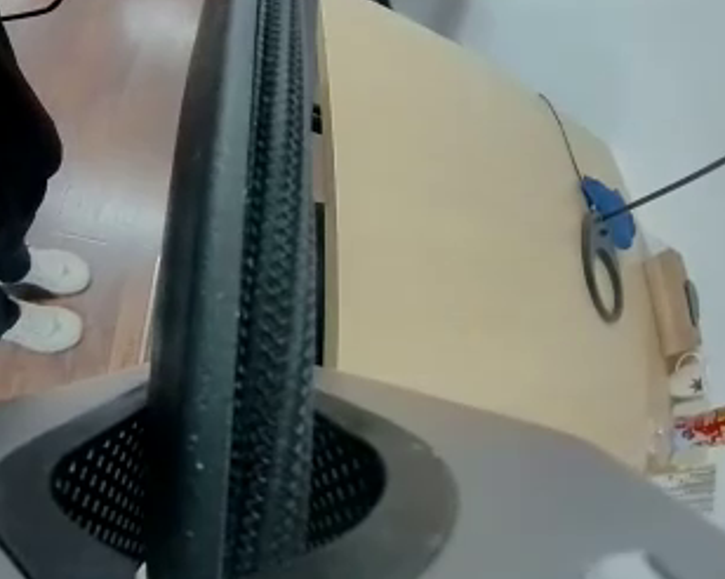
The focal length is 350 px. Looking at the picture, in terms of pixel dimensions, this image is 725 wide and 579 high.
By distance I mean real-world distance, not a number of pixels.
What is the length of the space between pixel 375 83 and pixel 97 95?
1.072 meters

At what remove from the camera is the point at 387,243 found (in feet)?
1.199

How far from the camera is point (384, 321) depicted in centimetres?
34.2

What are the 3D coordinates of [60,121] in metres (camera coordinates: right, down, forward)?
(-0.945, -0.504, 0.761)

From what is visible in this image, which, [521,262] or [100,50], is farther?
[100,50]

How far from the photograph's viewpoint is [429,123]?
47.0 centimetres

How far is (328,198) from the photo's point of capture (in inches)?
13.76

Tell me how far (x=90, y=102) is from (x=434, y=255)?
3.947ft

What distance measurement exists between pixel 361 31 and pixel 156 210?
0.823 meters

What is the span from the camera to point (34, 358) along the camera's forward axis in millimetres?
676

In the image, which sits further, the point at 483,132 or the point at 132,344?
the point at 132,344

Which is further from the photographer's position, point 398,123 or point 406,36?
point 406,36

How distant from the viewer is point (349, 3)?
18.26 inches

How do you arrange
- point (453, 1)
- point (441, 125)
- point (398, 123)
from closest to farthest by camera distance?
point (398, 123)
point (441, 125)
point (453, 1)

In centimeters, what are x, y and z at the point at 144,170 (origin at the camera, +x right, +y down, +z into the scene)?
(-67.8, -35.9, 93.5)

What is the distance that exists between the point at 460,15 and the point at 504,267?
1712 millimetres

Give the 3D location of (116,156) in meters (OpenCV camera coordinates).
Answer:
(-0.760, -0.396, 0.877)

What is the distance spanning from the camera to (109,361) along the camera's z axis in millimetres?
800

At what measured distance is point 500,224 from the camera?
19.58 inches

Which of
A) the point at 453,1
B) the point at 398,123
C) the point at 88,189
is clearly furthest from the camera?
the point at 453,1

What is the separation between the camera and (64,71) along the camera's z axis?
776 millimetres

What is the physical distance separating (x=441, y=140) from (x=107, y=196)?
94.3cm

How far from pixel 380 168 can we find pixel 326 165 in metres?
0.063
